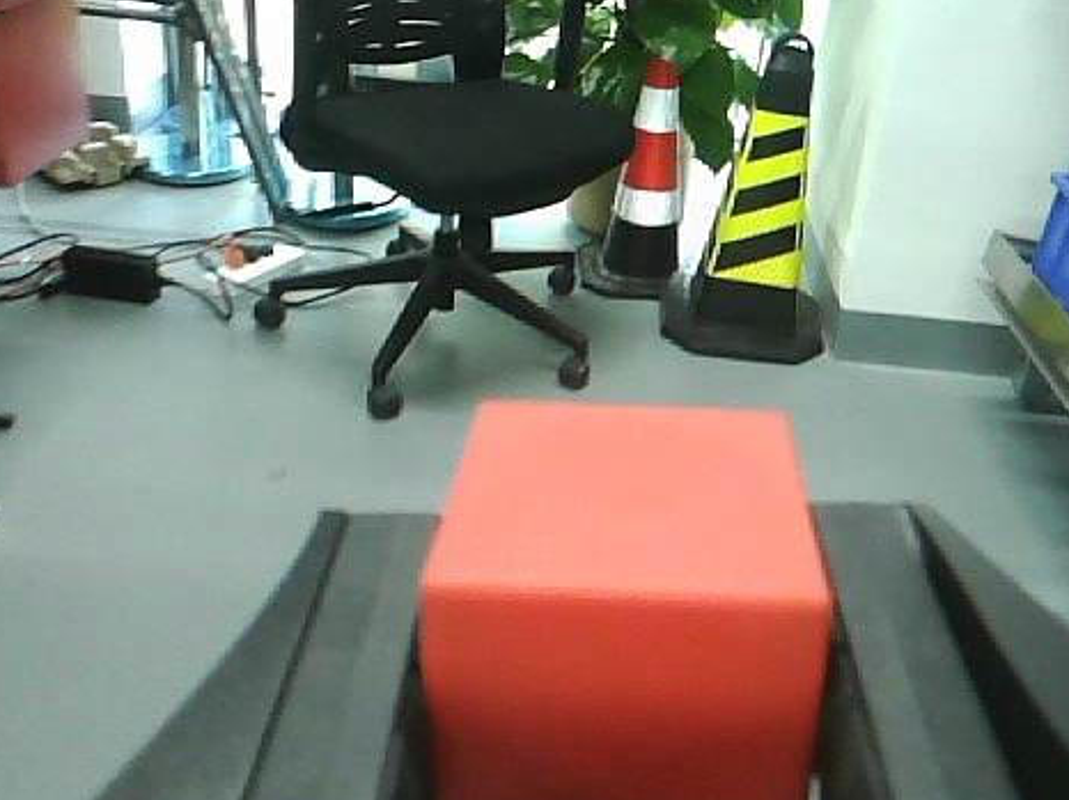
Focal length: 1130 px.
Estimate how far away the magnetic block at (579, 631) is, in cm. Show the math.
Real span: about 3.0 cm
Endpoints: (420, 631), (829, 631)
Apparent span = 829 - 420 = 409 px
Depth = focal length * real span / apparent span = 1130 * 3.0 / 409 = 8.3 cm
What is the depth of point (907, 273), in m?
2.170
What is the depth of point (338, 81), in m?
2.015
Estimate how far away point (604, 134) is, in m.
2.015
